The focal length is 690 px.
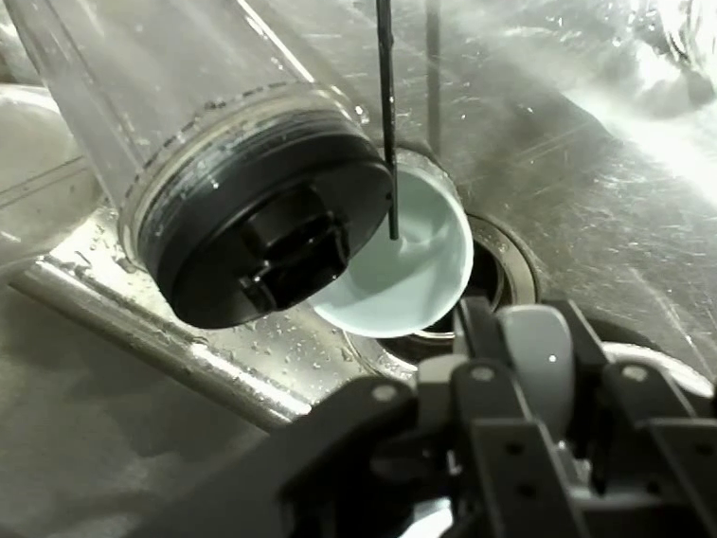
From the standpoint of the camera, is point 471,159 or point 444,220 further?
point 471,159

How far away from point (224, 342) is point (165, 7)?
0.217 meters

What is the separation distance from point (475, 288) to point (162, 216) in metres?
0.218

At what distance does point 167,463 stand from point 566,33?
302 millimetres

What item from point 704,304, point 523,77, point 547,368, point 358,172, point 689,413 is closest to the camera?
point 689,413

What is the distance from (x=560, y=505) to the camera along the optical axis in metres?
0.083

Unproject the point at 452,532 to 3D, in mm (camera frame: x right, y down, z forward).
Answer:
(12, 34, 88)

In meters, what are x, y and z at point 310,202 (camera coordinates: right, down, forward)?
(-0.016, -0.022, 0.231)

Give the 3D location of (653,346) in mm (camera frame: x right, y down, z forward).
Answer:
(172, 45, 396)

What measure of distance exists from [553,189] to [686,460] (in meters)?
0.295

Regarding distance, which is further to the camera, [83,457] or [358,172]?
[83,457]

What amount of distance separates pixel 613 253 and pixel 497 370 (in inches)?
10.97

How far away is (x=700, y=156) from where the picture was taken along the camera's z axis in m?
0.353

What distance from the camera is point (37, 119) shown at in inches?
13.25

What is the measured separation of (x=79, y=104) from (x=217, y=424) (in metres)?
0.212

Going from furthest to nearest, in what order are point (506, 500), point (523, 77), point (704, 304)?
point (704, 304)
point (523, 77)
point (506, 500)

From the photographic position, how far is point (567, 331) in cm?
15.2

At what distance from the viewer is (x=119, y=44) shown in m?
0.257

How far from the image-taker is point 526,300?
0.399m

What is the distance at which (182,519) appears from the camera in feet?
0.300

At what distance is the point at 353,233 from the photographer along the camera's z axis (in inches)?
11.08

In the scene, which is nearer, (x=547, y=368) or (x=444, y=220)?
(x=547, y=368)

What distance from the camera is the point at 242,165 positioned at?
0.227 m
